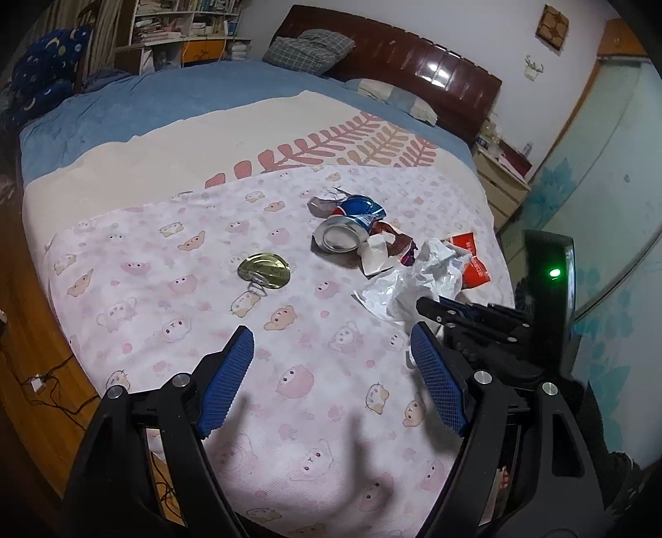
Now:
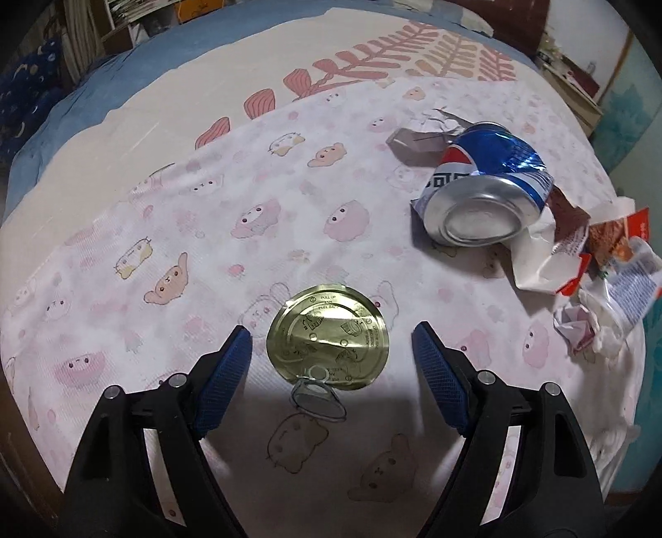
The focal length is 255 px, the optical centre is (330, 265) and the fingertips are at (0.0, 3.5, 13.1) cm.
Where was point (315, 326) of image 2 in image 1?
[259, 267]
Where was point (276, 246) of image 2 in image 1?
[245, 239]
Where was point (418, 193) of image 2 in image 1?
[315, 228]
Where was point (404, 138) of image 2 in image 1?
[315, 202]
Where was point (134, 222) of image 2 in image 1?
[172, 213]
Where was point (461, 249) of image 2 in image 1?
[333, 253]
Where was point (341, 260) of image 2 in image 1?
[273, 250]
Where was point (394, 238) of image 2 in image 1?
[301, 246]
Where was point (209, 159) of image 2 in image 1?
[213, 195]
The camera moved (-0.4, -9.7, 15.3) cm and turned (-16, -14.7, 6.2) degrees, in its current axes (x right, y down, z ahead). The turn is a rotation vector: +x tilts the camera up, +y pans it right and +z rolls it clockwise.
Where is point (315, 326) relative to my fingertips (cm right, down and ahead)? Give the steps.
Same point in image 1: (259, 267)
Lens distortion: small
With the camera's turn undone = (259, 267) rotated by (16, 14.7, -6.2) degrees = (322, 199)
Shift in y = 199 - 326 = -127 px
Pixels from centre = 199 - 265 = -66 px
Depth = (focal length × move down - pixels from centre × move ahead) / shift = (255 × (-9.7) - (-66) × 15.3) / (-127) = (-2473.5 - (-1009.8)) / (-127) = -1463.7 / (-127) = 11.5 cm
Right of the camera = (x - centre x) × depth / focal length = (315 - 330) × 11.5 / 255 = -0.7 cm
Down from the camera = (y - centre y) × depth / focal length = (326 - 265) × 11.5 / 255 = 2.8 cm
Offset = (right, down, depth) - fingertips = (-0.7, 2.8, 11.5) - (0.0, 3.5, 13.1) = (-0.7, -0.7, -1.6) cm
Is that point where the fingertips would close? maybe
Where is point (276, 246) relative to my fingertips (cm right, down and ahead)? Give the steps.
Same point in image 1: (245, 239)
Lens distortion: small
With the camera's turn undone = (245, 239) rotated by (16, 14.7, -6.2) degrees = (304, 172)
Shift in y = 172 - 246 = -74 px
Pixels from centre = 172 - 265 = -93 px
Depth = (focal length × move down - pixels from centre × move ahead) / shift = (255 × (-9.7) - (-93) × 15.3) / (-74) = (-2473.5 - (-1422.9)) / (-74) = -1050.6 / (-74) = 14.2 cm
Right of the camera = (x - centre x) × depth / focal length = (276 - 330) × 14.2 / 255 = -3.0 cm
Down from the camera = (y - centre y) × depth / focal length = (246 - 265) × 14.2 / 255 = -1.1 cm
Offset = (right, down, depth) - fingertips = (-3.0, -1.1, 14.2) - (0.0, 3.5, 13.1) = (-3.0, -4.6, 1.1) cm
Is that point where the fingertips would close? no
